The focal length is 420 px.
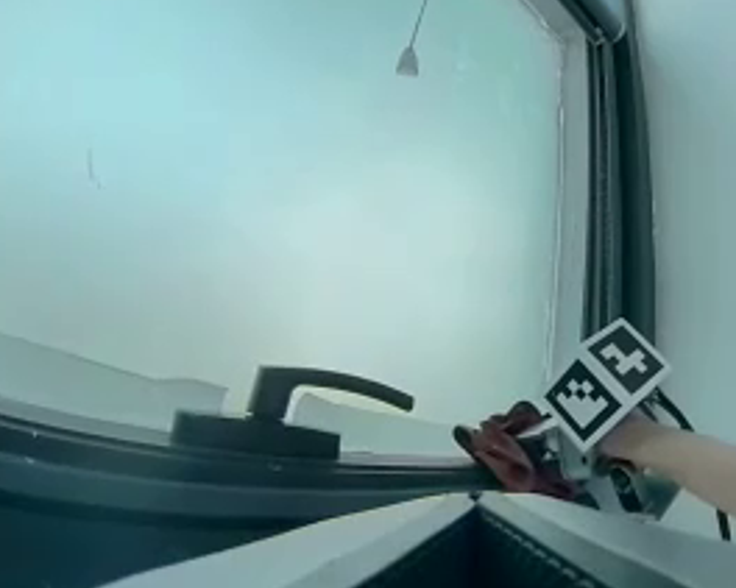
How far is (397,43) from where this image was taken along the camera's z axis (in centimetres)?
44.2

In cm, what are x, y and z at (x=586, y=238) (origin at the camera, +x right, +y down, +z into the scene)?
(30.3, -8.0, 53.5)

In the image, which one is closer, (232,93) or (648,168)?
(232,93)

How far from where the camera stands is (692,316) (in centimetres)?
45.4

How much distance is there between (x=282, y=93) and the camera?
14.19 inches

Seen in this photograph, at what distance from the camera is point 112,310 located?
0.905 ft

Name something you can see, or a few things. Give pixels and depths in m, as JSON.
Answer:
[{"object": "cloth", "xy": [506, 441], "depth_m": 0.386}]

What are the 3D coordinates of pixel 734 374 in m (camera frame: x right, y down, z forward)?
(0.441, 0.104, 0.390)

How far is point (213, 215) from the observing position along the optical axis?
0.32 metres

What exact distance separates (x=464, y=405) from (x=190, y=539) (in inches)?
11.74

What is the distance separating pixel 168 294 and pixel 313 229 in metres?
0.13

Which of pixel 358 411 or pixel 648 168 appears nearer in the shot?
pixel 358 411

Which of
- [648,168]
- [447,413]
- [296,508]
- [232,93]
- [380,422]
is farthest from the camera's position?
[648,168]

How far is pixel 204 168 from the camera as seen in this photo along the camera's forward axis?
320 millimetres

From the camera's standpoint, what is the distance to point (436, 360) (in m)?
0.42

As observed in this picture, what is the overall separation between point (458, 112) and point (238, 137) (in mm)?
278

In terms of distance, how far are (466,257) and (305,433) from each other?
269 mm

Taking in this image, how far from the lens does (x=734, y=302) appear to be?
41.0 centimetres
